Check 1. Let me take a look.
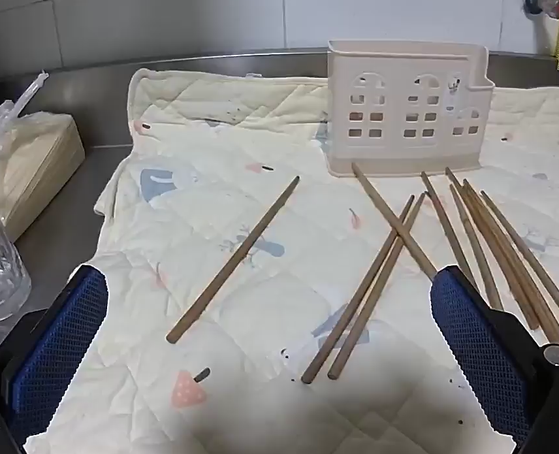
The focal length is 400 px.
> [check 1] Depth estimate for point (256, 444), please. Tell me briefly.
Point (256, 444) lies at roughly 0.215 metres from the camera.
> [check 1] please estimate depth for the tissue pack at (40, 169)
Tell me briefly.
The z-distance from the camera to the tissue pack at (40, 169) is 0.404 metres.
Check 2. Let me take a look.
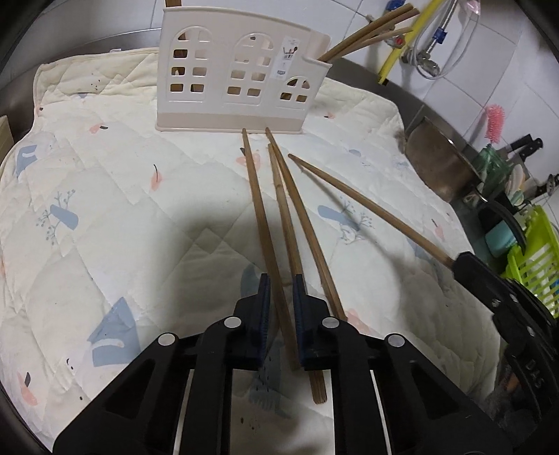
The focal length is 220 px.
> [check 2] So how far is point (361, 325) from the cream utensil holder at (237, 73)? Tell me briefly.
The distance separating point (361, 325) and the cream utensil holder at (237, 73) is roughly 0.252 metres.
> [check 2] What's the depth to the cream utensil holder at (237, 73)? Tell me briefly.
Along the camera's viewing axis, the cream utensil holder at (237, 73) is 0.175 metres out.
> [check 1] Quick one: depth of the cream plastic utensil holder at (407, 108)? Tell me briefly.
The camera is separated from the cream plastic utensil holder at (407, 108) by 0.396 metres.
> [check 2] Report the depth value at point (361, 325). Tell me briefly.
Point (361, 325) lies at roughly 0.141 metres from the camera.
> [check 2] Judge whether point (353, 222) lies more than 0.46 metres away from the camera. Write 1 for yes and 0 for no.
0
